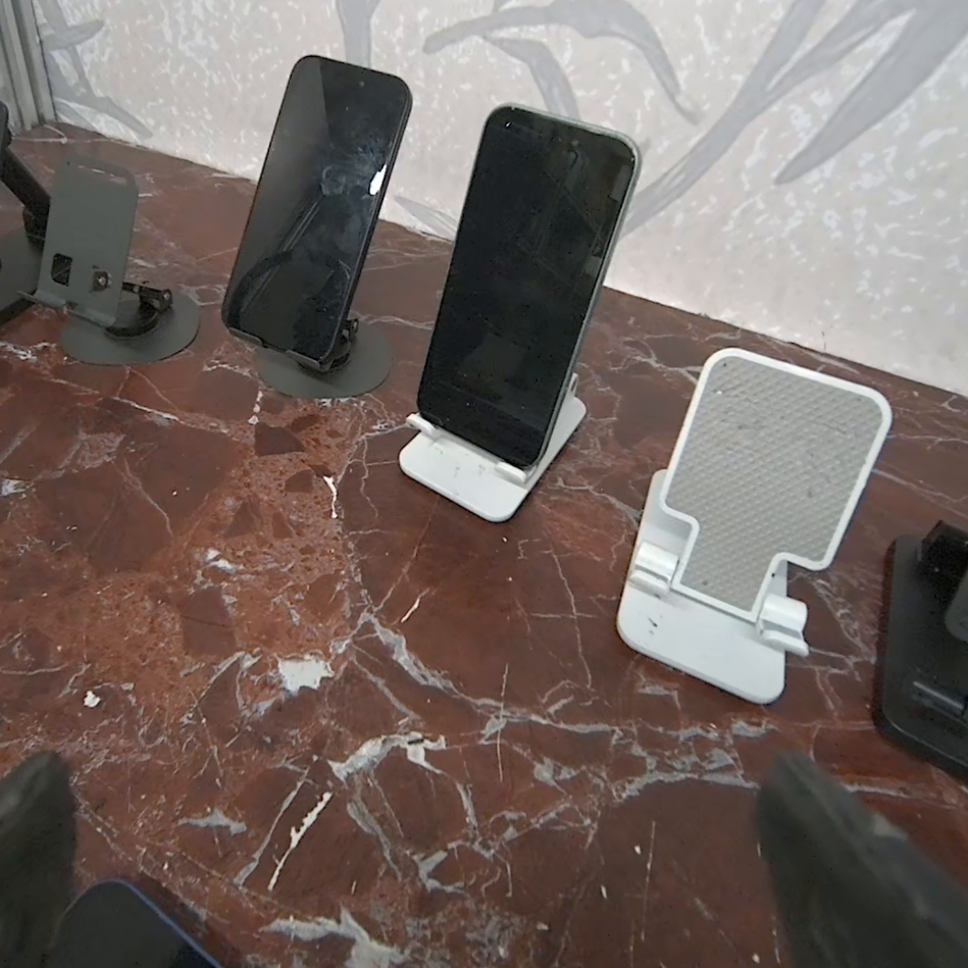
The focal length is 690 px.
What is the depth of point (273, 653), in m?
0.28
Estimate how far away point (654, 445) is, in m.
0.40
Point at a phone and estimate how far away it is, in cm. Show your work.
Location: (551, 185)
Endpoints: (450, 267), (592, 307)
Apparent span = √((592 - 450)² + (307 - 267)²) = 148 px
Real span ≈ 6.9 cm
Depth = focal length × real span / apparent span = 690 × 6.9 / 148 = 32.2 cm
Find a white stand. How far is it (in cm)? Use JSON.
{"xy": [449, 465], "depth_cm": 35.5}
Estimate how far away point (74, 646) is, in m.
0.27
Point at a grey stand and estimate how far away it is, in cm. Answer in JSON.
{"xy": [361, 375], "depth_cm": 42.3}
